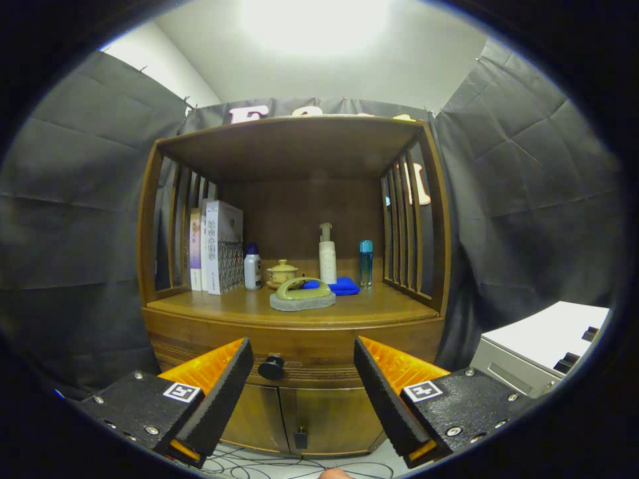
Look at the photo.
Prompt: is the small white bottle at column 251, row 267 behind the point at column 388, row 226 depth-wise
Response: no

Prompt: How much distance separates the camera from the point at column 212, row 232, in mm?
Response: Looks like 455mm.

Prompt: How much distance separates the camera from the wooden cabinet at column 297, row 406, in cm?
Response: Close to 27.4cm.

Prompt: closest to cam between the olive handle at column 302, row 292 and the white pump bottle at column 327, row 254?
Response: The olive handle is the nearer one.

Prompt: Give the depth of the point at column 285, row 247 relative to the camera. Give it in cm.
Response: About 65.4cm from the camera.

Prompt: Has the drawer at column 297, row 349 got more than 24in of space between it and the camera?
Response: no

